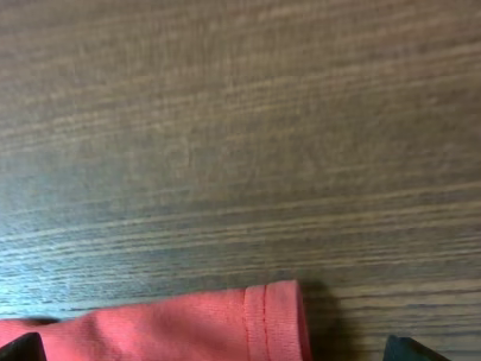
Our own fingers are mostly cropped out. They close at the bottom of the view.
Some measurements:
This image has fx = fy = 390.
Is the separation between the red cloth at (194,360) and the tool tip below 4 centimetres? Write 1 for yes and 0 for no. 1
